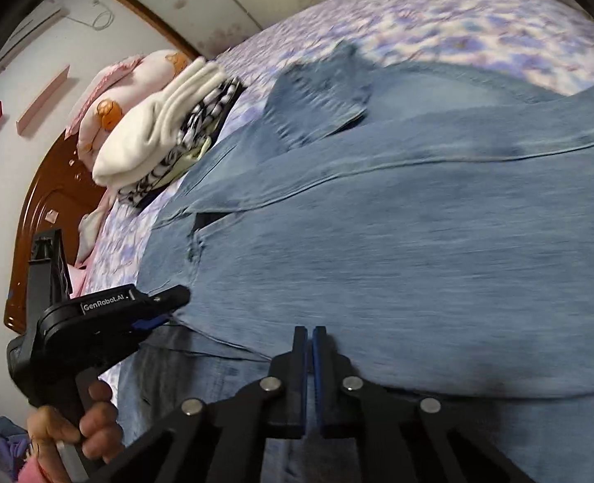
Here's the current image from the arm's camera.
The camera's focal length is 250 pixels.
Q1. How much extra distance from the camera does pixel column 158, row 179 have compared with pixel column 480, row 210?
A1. 11.9 inches

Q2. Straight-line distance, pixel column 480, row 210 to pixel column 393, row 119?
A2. 4.3 inches

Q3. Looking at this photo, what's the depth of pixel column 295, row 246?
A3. 6.6 inches

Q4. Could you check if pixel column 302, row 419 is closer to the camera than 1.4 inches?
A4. no

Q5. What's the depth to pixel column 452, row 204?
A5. 5.0 inches

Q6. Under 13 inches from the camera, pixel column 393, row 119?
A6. yes

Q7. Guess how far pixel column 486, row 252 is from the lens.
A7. 4.2 inches

